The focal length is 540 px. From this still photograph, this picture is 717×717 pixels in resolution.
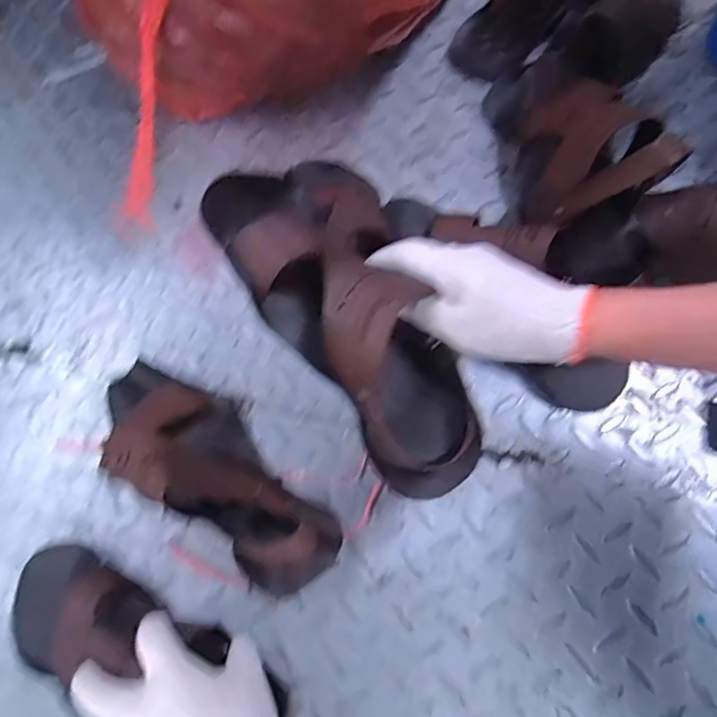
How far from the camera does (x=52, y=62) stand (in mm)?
657

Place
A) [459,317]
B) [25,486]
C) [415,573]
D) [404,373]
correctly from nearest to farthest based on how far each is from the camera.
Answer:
[459,317], [404,373], [415,573], [25,486]

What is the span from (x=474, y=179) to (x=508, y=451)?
29.3 cm

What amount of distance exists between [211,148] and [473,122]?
0.296 metres

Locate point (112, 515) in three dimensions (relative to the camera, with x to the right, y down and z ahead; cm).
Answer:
(-21.7, 13.8, 48.0)

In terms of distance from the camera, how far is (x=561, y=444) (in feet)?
1.596

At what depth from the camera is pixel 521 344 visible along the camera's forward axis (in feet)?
1.095

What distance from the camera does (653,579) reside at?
44.2 cm

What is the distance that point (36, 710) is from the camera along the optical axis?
0.426 m

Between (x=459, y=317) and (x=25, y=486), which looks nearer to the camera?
(x=459, y=317)

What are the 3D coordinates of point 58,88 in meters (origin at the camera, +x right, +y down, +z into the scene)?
(-0.359, -0.323, 0.648)

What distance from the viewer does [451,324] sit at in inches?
13.80

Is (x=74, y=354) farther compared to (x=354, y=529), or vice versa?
(x=74, y=354)

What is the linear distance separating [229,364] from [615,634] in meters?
0.405

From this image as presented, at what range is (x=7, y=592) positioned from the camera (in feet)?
1.513

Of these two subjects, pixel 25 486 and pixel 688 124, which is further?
pixel 688 124

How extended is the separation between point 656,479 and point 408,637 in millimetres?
251

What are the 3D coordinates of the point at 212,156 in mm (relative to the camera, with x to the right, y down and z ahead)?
(-164, -227, 610)

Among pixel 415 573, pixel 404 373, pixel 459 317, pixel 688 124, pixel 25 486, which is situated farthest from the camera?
pixel 688 124

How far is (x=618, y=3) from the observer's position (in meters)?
0.586

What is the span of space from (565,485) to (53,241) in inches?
22.68

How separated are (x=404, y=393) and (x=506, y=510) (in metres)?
0.159

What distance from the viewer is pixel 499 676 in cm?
42.6
